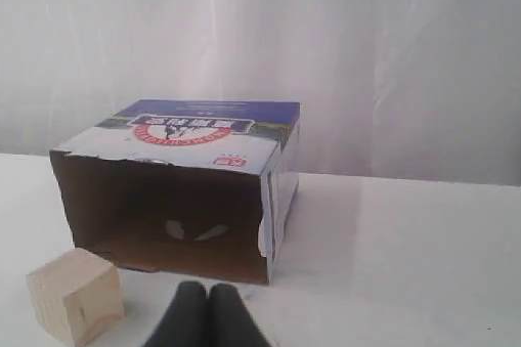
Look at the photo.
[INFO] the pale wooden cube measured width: 9.1 centimetres
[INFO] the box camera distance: 74.0 centimetres
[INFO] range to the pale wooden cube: 45.4 centimetres
